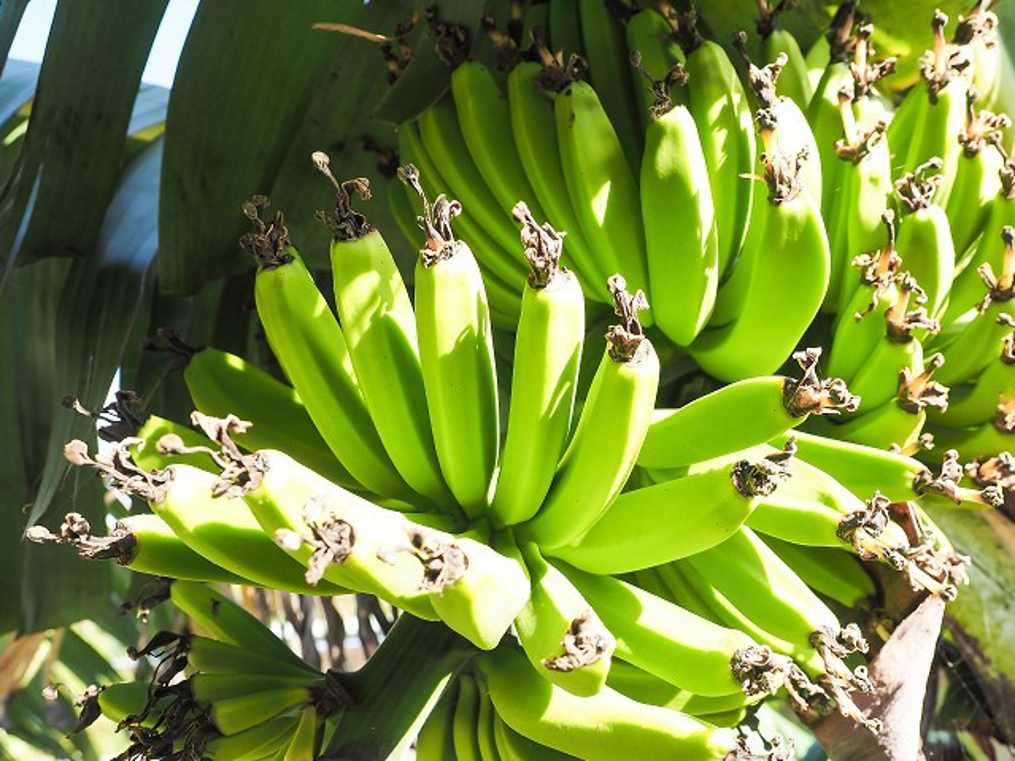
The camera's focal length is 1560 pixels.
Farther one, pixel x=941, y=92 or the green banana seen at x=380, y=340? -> pixel x=941, y=92
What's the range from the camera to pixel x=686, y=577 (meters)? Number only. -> 0.824
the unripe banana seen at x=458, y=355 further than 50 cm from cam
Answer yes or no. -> yes
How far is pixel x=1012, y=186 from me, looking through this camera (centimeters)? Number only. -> 89.0
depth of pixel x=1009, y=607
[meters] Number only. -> 0.938
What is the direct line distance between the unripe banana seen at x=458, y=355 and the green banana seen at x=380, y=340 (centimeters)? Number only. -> 4.5
